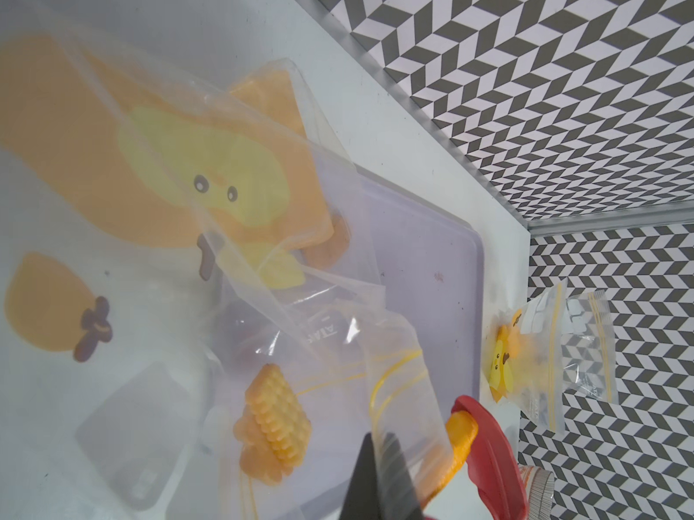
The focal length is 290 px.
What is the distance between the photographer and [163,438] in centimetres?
17.3

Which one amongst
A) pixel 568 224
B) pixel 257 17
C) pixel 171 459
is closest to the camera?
pixel 171 459

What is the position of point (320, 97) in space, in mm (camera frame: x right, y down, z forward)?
(-23, -140, 277)

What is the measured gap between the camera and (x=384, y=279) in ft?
1.049

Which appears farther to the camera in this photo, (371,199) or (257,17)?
(371,199)

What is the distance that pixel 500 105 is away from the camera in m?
0.360

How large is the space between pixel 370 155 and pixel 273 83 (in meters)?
0.122

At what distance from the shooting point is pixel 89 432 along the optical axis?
15.3 cm

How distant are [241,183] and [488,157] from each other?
41.7 centimetres

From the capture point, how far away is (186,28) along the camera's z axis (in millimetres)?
194

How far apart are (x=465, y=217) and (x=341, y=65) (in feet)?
0.971

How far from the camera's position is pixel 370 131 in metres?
0.325

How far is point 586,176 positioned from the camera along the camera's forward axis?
0.495m

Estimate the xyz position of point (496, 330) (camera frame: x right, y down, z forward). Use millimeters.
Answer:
(285, 126, 540)

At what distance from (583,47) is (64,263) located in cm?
43.4

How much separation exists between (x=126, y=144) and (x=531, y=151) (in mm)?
499

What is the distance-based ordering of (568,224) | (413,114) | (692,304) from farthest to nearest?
(568,224)
(692,304)
(413,114)

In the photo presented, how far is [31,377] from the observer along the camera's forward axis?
0.139 metres

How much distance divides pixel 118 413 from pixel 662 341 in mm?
853

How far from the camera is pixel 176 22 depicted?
190mm

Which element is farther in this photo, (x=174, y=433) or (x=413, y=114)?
(x=413, y=114)

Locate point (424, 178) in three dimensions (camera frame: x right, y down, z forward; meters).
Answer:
(0.108, -0.103, 0.400)

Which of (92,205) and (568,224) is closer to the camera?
(92,205)
